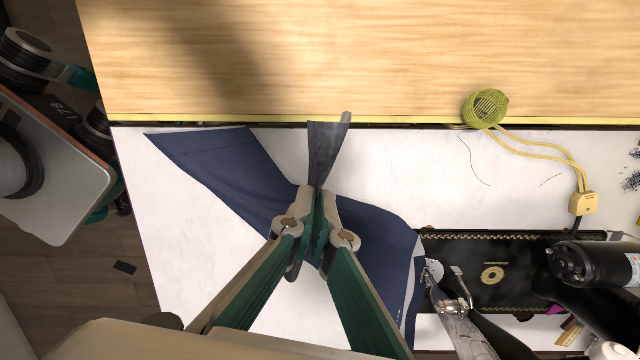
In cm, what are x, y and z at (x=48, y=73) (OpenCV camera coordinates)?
(-70.6, -27.7, 61.8)

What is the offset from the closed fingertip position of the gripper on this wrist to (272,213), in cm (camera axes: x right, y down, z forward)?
(-7.1, 3.1, 20.8)

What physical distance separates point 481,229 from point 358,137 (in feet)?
0.85

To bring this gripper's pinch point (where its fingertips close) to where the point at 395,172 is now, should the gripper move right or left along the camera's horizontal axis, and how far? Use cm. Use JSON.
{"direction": "right", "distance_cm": 11.9}

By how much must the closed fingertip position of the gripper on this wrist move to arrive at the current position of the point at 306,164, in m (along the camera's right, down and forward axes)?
(-0.016, -0.046, 0.186)

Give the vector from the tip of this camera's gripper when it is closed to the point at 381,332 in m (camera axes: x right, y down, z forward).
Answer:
(0.025, 0.029, -0.092)

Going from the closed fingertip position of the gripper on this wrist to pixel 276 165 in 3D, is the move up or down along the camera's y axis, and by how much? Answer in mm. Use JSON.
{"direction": "up", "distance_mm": 44}

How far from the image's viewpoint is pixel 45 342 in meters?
1.54

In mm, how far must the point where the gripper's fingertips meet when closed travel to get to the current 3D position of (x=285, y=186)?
199

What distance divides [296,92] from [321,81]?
34mm

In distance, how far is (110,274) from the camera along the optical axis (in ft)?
4.46

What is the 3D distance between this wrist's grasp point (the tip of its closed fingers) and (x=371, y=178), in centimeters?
21.2

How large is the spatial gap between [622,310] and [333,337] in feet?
1.42

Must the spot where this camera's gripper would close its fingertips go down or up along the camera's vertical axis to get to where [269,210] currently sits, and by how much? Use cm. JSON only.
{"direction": "down", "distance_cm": 2.6}

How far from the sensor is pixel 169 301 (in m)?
0.44

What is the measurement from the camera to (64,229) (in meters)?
0.63

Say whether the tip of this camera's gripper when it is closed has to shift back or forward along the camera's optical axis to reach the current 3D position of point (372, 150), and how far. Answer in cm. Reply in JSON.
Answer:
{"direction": "forward", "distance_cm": 17.9}

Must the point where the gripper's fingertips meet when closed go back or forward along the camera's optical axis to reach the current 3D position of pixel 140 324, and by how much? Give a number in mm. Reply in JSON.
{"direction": "back", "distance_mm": 126}

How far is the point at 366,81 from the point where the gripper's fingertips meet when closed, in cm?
20.0

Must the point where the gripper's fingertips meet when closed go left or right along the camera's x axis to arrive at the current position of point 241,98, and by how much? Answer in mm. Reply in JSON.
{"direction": "left", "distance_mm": 95}
